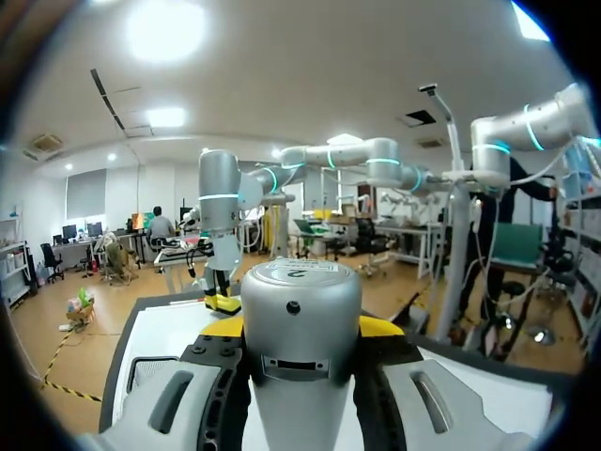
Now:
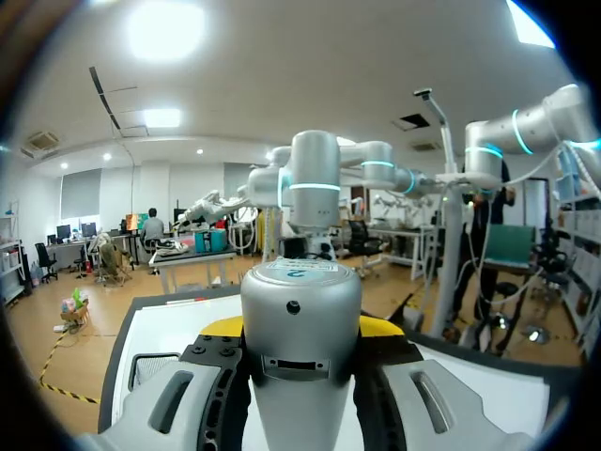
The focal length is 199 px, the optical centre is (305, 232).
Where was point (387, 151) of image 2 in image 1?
[393, 148]
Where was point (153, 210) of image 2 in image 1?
[158, 209]
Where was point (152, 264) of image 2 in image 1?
[157, 263]
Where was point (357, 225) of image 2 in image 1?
[364, 222]
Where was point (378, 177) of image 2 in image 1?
[384, 174]
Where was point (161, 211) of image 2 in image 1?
[166, 210]
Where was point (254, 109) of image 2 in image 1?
[259, 107]
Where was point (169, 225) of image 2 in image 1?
[175, 223]
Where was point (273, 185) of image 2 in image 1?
moved
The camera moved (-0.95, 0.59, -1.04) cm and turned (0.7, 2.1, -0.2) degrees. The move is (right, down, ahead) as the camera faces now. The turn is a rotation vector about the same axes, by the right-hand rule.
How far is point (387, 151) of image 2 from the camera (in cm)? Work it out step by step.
Same point in image 1: (393, 148)
Lens distortion: too large to triangulate
Estimated depth ≈ 64.1 cm
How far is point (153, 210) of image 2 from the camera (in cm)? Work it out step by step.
Same point in image 1: (158, 209)
Lens distortion: too large to triangulate
Estimated depth ≈ 312.1 cm
